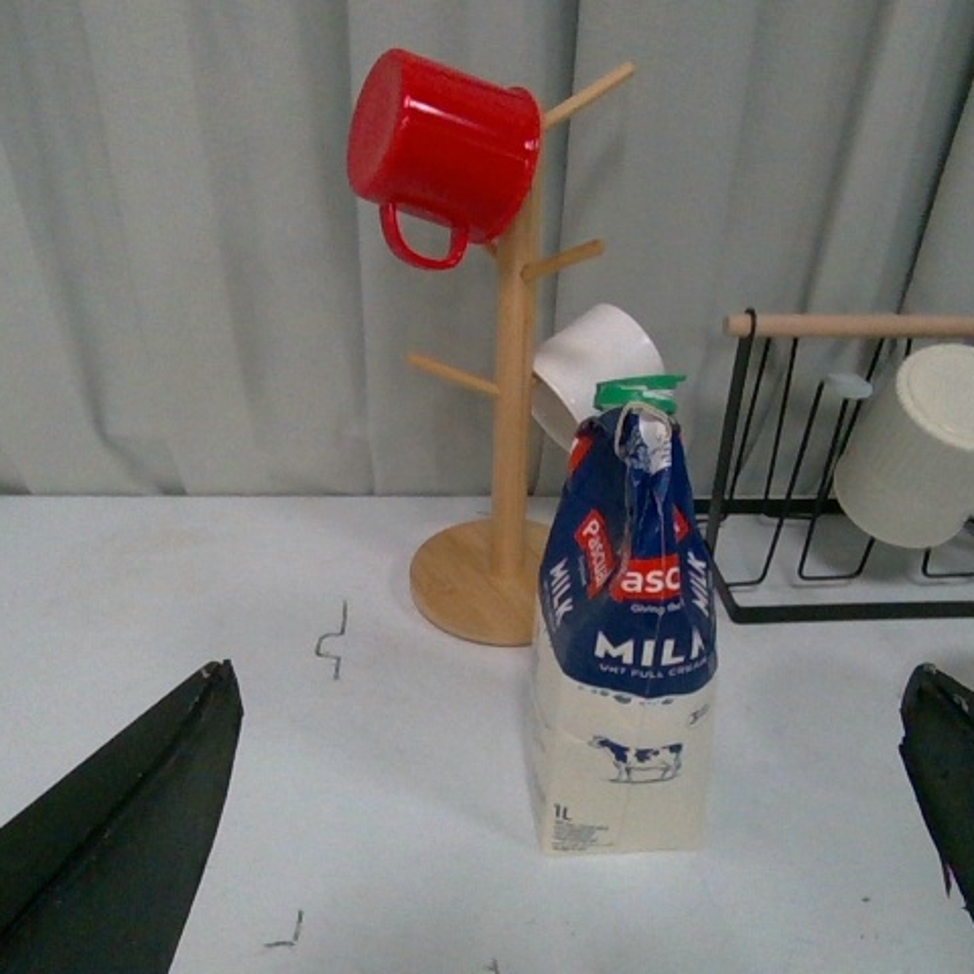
If the gripper moves 20cm in the direction it points, is it still short of the milk, or not?
No.

Gripper needs to go left or right to reach the milk?
Right.

